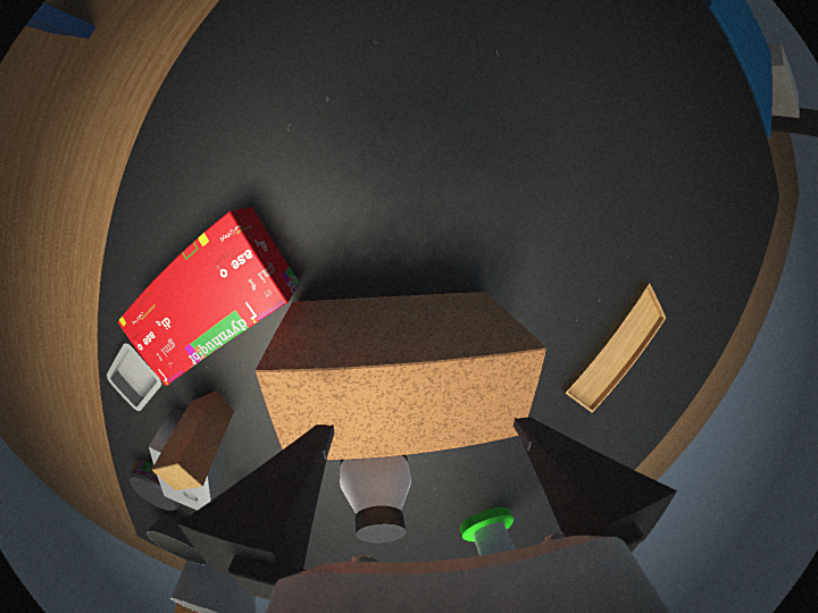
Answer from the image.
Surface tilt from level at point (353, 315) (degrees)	90 deg
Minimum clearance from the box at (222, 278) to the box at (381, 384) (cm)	0.9 centimetres
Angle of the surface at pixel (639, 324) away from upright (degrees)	90 deg
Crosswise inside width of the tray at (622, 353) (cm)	7.2 centimetres
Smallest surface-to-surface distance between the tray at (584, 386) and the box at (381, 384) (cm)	12.0 centimetres
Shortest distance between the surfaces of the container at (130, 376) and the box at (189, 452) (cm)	3.4 centimetres
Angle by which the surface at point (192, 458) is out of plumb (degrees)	0 deg
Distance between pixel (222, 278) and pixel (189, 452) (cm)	13.8 centimetres
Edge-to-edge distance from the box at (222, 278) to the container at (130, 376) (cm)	2.4 centimetres
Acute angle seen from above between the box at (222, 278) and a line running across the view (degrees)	27 deg
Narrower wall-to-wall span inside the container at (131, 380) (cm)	4.2 centimetres
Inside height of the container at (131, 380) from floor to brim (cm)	1.6 centimetres
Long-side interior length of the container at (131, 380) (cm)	6.6 centimetres
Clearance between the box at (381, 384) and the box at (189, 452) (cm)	9.2 centimetres
